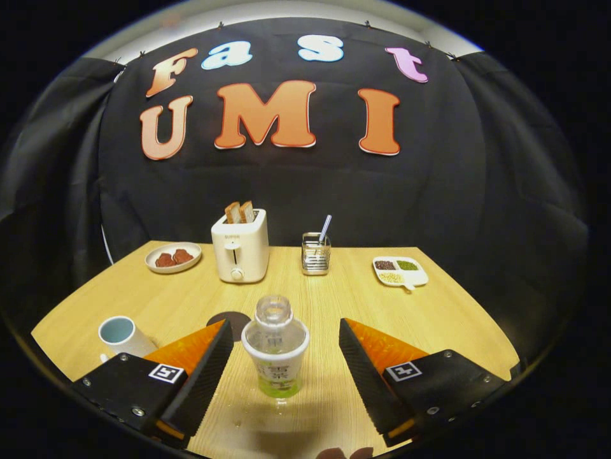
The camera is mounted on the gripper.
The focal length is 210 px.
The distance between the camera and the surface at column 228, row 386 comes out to 207 millimetres.
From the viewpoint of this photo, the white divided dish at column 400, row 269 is 552 millimetres away.
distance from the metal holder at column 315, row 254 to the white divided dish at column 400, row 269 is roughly 254 millimetres
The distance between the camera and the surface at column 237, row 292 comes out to 461 millimetres.
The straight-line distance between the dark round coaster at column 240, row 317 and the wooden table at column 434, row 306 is 441 millimetres.
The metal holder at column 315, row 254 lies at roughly 585 millimetres from the camera.
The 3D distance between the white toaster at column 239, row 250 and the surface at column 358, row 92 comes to 728 millimetres.
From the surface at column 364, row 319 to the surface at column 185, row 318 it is 375 millimetres.
